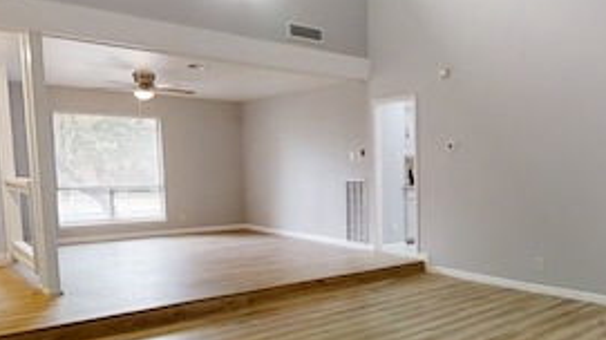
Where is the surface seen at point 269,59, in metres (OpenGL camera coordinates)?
(-0.26, 1.18, -6.42)

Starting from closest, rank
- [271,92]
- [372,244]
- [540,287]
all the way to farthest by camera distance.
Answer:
[540,287] < [372,244] < [271,92]

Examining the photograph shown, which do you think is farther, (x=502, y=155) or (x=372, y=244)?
(x=372, y=244)

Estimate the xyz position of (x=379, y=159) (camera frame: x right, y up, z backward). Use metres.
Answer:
(1.04, 0.12, -7.17)

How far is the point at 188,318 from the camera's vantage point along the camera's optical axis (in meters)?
4.95

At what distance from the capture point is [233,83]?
27.0 ft

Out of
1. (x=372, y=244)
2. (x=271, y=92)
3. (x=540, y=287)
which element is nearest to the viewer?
(x=540, y=287)

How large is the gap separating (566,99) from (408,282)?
2.56 meters

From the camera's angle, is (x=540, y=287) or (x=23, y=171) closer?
(x=540, y=287)

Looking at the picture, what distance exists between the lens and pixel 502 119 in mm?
5415

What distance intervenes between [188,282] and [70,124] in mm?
4701

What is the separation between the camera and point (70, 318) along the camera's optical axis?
4659mm

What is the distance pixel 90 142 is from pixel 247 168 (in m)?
2.31

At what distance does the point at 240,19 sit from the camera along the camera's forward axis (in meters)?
6.24

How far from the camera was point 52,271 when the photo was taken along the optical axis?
546 centimetres

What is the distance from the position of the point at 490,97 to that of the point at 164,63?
144 inches

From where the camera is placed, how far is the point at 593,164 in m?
4.56

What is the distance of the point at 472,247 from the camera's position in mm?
5805

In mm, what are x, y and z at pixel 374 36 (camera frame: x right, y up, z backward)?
(961, 1644, -7032)

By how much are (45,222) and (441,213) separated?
12.3ft

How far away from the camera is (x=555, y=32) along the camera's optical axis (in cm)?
490

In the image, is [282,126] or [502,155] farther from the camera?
[282,126]

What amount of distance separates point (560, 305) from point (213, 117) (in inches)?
278
